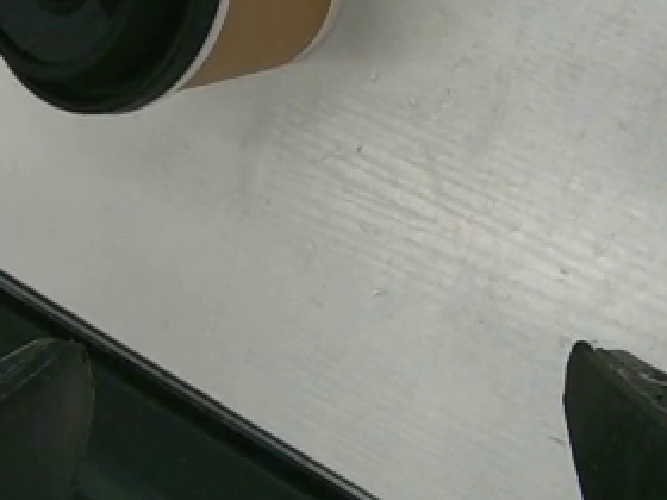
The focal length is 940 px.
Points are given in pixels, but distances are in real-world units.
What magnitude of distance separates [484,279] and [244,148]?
0.351 feet

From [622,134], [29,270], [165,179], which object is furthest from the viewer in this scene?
[29,270]

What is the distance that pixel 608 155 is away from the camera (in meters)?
0.296

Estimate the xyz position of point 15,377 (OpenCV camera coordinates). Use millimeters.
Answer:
(-39, 16, 117)

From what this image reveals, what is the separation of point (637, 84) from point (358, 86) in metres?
0.097

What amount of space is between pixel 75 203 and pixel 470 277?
0.184 metres

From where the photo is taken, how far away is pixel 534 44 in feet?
0.988

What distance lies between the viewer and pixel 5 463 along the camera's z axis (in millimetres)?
109

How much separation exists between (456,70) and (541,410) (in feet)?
0.391

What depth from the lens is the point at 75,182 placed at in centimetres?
40.9

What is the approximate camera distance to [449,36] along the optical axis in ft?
1.033

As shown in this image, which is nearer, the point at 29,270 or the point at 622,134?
the point at 622,134

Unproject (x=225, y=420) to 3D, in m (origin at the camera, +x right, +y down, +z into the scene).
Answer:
(-0.045, 0.070, 0.393)

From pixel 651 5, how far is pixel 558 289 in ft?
0.312

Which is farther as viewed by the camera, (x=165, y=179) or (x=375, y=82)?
(x=165, y=179)

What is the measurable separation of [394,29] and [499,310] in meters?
0.104

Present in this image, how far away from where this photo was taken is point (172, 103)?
0.376 metres

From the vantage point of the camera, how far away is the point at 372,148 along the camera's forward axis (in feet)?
1.103

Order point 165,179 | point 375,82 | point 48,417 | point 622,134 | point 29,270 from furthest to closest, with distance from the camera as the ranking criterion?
1. point 29,270
2. point 165,179
3. point 375,82
4. point 622,134
5. point 48,417

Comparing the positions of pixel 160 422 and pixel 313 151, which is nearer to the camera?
pixel 313 151

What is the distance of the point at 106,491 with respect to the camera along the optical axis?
432 mm

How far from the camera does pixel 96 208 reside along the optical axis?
0.405m

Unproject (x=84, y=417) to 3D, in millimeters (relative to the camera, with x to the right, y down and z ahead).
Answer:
(-38, 25, 144)
